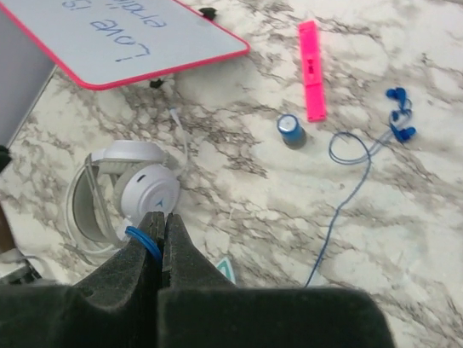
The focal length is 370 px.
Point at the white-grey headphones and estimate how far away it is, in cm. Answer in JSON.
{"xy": [134, 190], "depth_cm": 53.1}
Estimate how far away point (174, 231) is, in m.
0.118
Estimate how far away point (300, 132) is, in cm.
49.8
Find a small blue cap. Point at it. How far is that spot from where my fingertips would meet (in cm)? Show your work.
Where the fingertips would meet: pixel (167, 220), depth: about 14.9 cm
Small blue cap: pixel (288, 129), depth: about 48.4 cm
Ahead = object depth - fingertip depth = 48.4 - 14.9 = 33.5 cm
Right of the fingertips: about 14.8 cm
Down from the fingertips: about -7.7 cm
Straight-line distance = sqrt(ahead^2 + right^2 + down^2) = sqrt(33.5^2 + 14.8^2 + (-7.7)^2) = 37.4 cm
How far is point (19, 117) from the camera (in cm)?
88.0
